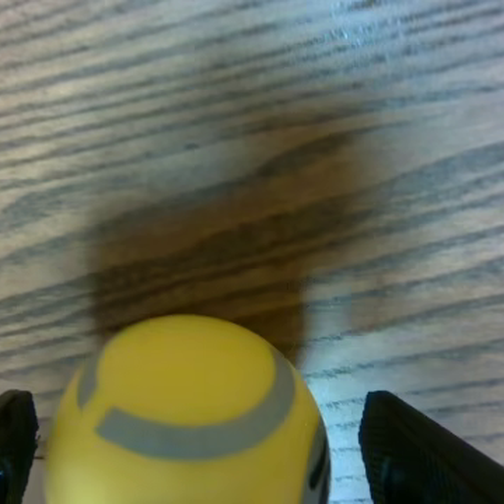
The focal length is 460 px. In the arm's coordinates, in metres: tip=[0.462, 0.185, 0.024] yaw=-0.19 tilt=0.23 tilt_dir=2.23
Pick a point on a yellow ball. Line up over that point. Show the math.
Yellow ball: at (186, 426)
Where the gripper would land: (189, 416)
Error right in the picture ≈ 0.003 m
Error up in the picture ≈ 0.010 m, after correcting for the viewing angle (in raw pixels, the point is below the landing spot)
Picture right, in the arm's axes = (cos(yaw), sin(yaw)) = (cos(-0.19), sin(-0.19)) = (0.982, -0.189)
Picture up, in the arm's axes = (-sin(yaw), cos(yaw)) = (0.189, 0.982)
Move = error right × picture right + error up × picture up = 0.003 × (0.982, -0.189) + 0.010 × (0.189, 0.982) = (0.005, 0.009) m
Goal = tip + move = (0.462, 0.185) + (0.005, 0.009) = (0.467, 0.194) m
Length of the move = √(0.005² + 0.009²) = 0.010 m
Lined up before moving (within 0.02 m)? 0.010 < 0.02, so yes
